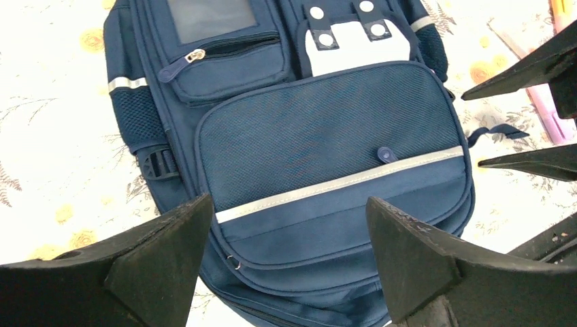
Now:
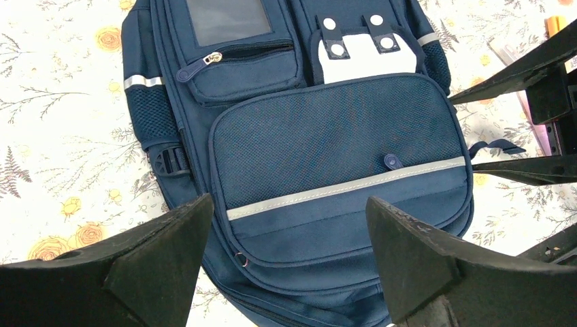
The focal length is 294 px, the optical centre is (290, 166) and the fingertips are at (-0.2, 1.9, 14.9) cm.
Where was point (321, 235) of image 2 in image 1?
[315, 234]
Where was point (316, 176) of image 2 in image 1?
[307, 174]
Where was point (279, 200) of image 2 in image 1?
[270, 200]
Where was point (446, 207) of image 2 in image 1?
[445, 199]
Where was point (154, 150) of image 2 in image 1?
[142, 154]
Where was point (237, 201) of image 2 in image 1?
[226, 202]
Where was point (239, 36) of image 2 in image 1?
[223, 31]
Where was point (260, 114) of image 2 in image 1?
[247, 112]
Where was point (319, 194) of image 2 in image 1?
[311, 192]
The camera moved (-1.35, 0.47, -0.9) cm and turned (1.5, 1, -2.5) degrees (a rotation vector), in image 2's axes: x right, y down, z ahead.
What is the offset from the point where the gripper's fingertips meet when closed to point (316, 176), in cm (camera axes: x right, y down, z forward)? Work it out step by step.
Same point in image 1: (307, 174)
Lens distortion: small
Corrected for the turn = (307, 174) rotated by (-1.5, -1, 2.5) degrees = (301, 182)
Parallax in x = 301 - 316 = -15 px
Pixels from centre = 301 - 290 = 11 px
Depth = (focal length × move right - pixels from centre × move ahead) / parallax = (294 × (-1.35) - 11 × (-0.9)) / (-15) = (-396.9 - (-9.9)) / (-15) = -387 / (-15) = 25.8 cm
Right of the camera = (x - centre x) × depth / focal length = (316 - 290) × 25.8 / 294 = 2.3 cm
Down from the camera = (y - centre y) × depth / focal length = (176 - 166) × 25.8 / 294 = 0.9 cm
From the fingertips = (right, down, depth) - fingertips = (2.3, 0.9, 25.8) - (-0.2, 1.9, 14.9) = (2.5, -1.0, 10.9) cm
If I closed now, would that point be between the fingertips? no
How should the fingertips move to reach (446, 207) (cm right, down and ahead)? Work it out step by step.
Same point in image 1: (445, 199)
Lens distortion: small
Corrected for the turn = (445, 199) rotated by (-1.5, -1, 2.5) degrees = (437, 213)
Parallax in x = 437 - 446 = -9 px, too small to triangulate
Depth by eye ≈ 26.6 cm
Right of the camera ≈ 14.3 cm
Down from the camera ≈ 3.7 cm
From the fingertips = (right, down, depth) - fingertips = (14.3, 3.7, 26.6) - (-0.2, 1.9, 14.9) = (14.5, 1.8, 11.7) cm
If I closed now, would that point be between the fingertips? no
